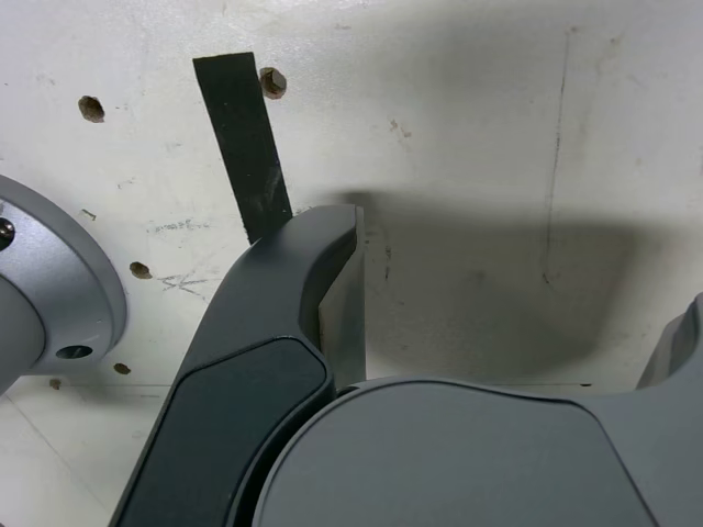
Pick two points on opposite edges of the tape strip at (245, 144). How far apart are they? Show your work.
Real span ≈ 2.0 cm
Edges: (220, 151), (274, 138)
Span in the image = √((274 − 220)² + (151 − 138)²) = 56 px
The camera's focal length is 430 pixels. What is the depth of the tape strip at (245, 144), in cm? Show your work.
Depth = focal length × real span / span in the image = 430 × 2.0 / 56 = 15.4 cm
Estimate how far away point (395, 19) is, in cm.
11.9
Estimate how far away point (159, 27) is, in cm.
12.7
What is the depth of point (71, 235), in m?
0.17
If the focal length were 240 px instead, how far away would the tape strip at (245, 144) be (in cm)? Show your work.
Depth = focal length × real span / span in the image = 240 × 2.0 / 56 = 8.6 cm
